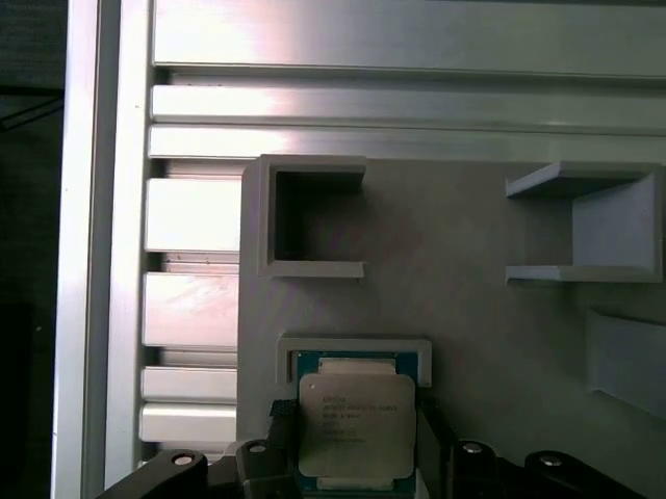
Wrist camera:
Question: Need the closer of point (248, 466) and point (439, 365) to the camera. Format: JSON
Answer: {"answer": "point (248, 466)"}

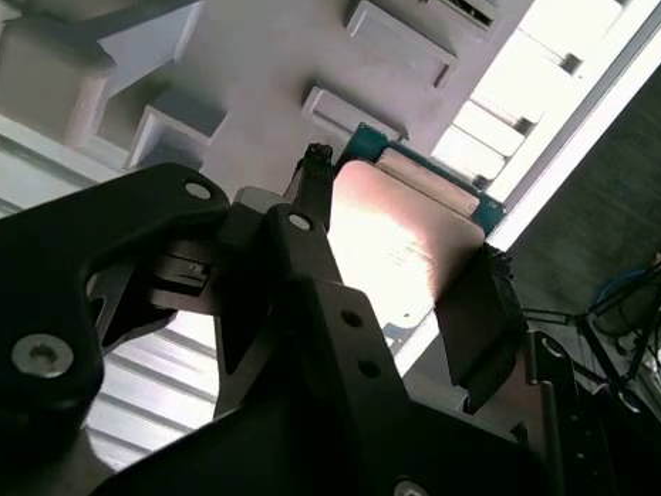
Question: Need the closer of point (364, 262) and point (434, 421) to the camera. Format: JSON
Answer: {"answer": "point (434, 421)"}

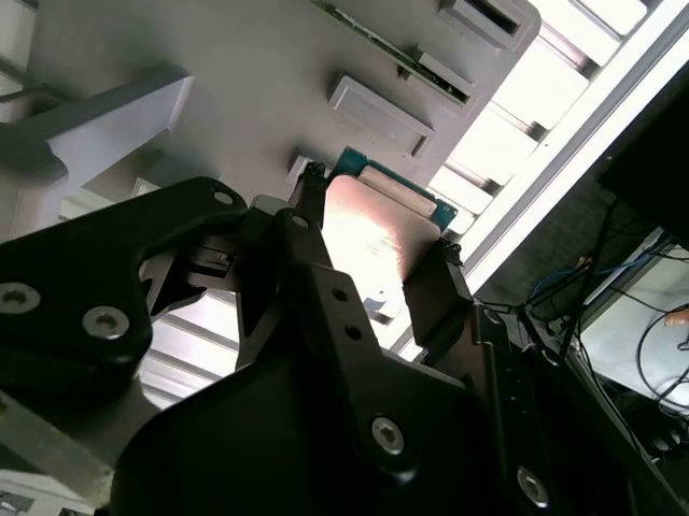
Question: Need the closer of point (544, 348) and point (467, 232) to the camera. Format: JSON
Answer: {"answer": "point (544, 348)"}

